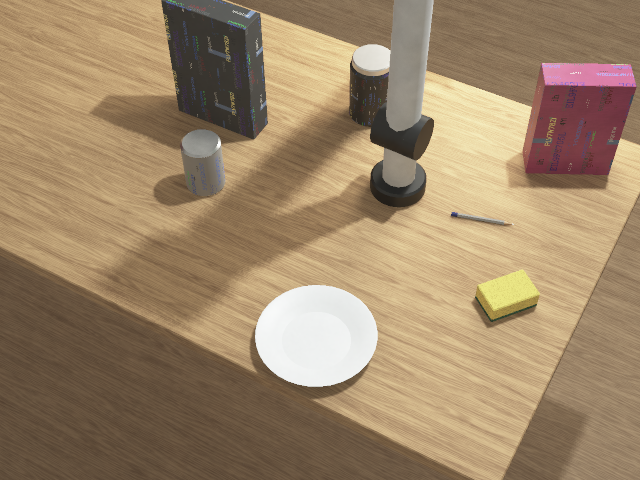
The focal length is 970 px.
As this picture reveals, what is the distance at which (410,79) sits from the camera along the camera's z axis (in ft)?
5.204

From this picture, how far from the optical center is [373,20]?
3561 mm

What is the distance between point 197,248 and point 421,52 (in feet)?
1.741

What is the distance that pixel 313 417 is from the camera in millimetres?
2502

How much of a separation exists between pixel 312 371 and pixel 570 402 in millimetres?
1191

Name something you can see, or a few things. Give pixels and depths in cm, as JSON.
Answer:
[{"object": "jar", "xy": [368, 82], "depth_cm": 184.0}, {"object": "box", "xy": [577, 118], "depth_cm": 173.5}]

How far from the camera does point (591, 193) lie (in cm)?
181.4

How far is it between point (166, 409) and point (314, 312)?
1017 mm

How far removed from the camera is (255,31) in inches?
68.70

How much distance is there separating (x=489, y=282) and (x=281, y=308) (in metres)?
0.355

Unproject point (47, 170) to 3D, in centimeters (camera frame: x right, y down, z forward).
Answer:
(-52.6, -13.4, 186.5)

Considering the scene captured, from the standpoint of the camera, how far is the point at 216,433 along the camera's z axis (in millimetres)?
2475

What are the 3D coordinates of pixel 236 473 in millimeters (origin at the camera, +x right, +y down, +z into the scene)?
(-208, 581, 2403)

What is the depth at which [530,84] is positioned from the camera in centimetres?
332.6

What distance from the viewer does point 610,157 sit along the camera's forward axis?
1.807 meters

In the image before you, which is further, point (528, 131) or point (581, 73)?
point (528, 131)

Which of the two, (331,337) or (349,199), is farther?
(349,199)

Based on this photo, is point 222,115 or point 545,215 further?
point 222,115
